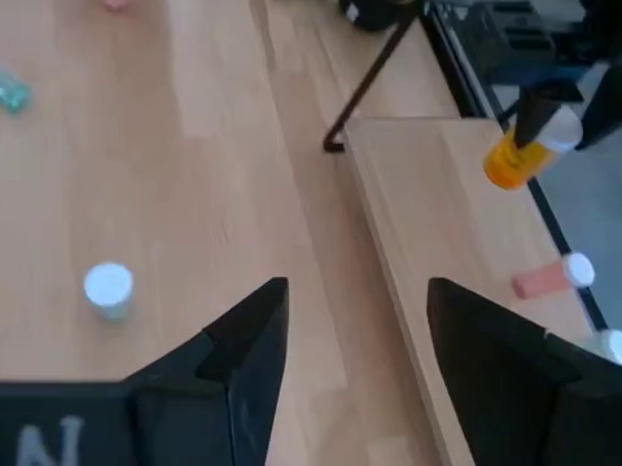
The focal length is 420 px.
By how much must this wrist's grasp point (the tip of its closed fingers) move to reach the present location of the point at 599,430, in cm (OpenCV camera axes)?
(2.5, 0.7, -5.8)

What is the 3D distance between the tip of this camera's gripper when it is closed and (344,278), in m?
0.268

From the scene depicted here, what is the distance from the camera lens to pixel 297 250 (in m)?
0.370

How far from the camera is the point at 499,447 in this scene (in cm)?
7.4

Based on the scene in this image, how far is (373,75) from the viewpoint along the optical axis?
329 mm

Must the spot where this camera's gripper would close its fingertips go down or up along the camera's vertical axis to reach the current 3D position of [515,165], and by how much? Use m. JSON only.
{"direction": "up", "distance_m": 0.073}

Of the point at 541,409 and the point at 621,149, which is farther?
the point at 621,149

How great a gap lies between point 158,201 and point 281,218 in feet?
0.343

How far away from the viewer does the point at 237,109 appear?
405mm

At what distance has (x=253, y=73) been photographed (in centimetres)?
42.9

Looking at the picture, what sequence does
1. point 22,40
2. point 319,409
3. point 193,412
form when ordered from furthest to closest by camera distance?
point 22,40, point 319,409, point 193,412

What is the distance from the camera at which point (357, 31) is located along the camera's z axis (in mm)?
511

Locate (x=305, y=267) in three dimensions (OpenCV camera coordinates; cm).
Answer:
(-0.5, 3.0, 36.6)

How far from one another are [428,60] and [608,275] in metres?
1.705

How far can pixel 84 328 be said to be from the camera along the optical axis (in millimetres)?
290

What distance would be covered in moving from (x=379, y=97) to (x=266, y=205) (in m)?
0.203

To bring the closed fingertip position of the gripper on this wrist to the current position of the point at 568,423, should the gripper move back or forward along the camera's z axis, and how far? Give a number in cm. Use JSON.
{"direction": "back", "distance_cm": 5.2}

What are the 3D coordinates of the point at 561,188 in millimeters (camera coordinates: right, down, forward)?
(1132, -202, 1873)

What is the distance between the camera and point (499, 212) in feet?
1.343

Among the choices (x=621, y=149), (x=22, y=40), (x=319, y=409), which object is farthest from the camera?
(x=621, y=149)

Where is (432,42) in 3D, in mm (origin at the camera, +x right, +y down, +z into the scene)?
(161, -254, 552)

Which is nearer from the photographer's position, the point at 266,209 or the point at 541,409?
the point at 541,409

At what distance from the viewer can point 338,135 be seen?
0.433 metres

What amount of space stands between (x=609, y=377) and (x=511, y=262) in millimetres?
360

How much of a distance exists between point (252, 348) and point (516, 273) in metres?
0.375

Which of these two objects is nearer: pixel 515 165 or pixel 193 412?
pixel 193 412

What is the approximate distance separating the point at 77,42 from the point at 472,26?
33.5 cm
